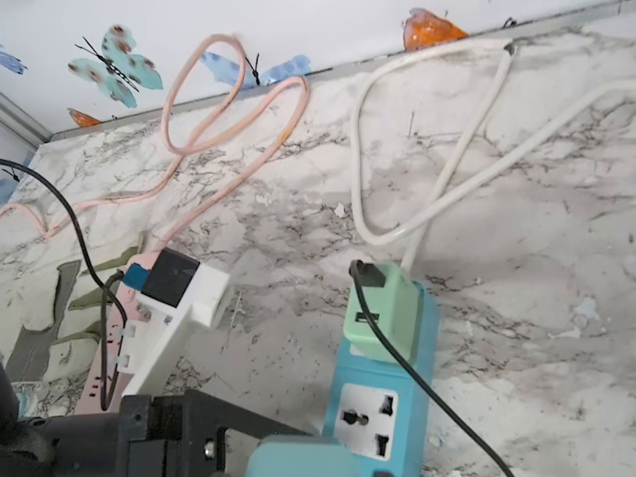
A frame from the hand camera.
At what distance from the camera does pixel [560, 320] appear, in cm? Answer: 25.9 centimeters
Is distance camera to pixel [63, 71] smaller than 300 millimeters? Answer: no
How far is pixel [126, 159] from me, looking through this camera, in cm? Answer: 55.7 centimeters
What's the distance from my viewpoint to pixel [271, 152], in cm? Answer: 43.2 centimeters
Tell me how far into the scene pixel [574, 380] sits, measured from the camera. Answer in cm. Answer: 24.3 centimeters
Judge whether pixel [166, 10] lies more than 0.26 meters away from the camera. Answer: yes
